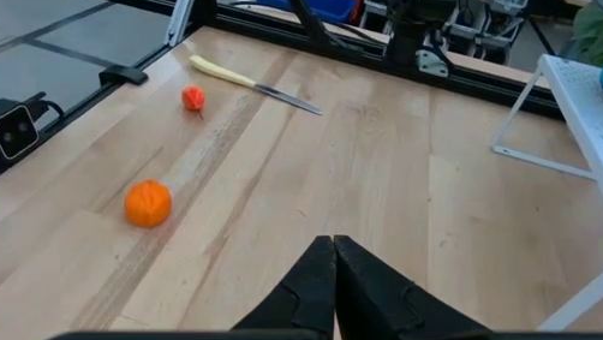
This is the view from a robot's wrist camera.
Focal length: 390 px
Taking depth into account, the spot at pixel <466, 42> and the spot at pixel <517, 88> are 163.5cm apart.
The distance between the lens and the spot at pixel <207, 55> is 62.2cm.
The distance between the camera and the spot at pixel <254, 228> comes out to 36.9cm.
Between the spot at pixel <28, 316> and the spot at pixel <466, 42>, the greater distance from the camera belongs to the spot at pixel <466, 42>.
From the lens, the spot at pixel <22, 113> is about 37.4cm away.
In the depth comparison of the spot at pixel <517, 88> and the spot at pixel <491, 131>, the closer one is the spot at pixel <491, 131>.
The real-world distance between the spot at pixel <491, 131> and the spot at pixel <207, 55> is approximately 45.5cm.
